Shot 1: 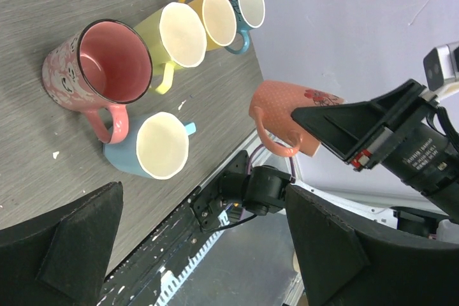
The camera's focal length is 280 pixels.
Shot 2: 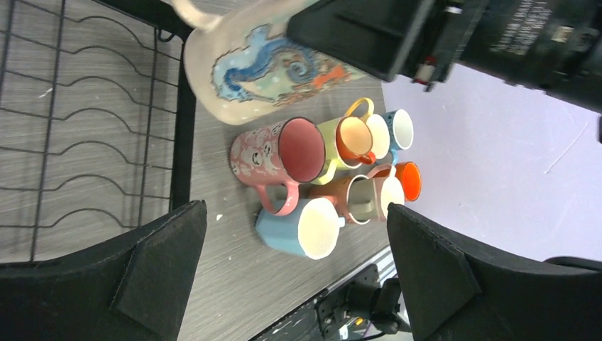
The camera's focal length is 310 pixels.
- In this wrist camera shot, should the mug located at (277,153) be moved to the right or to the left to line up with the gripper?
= right
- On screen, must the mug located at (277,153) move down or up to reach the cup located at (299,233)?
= down
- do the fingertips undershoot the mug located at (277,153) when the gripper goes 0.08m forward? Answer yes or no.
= Yes
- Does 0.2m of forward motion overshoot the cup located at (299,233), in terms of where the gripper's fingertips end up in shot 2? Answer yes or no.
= Yes
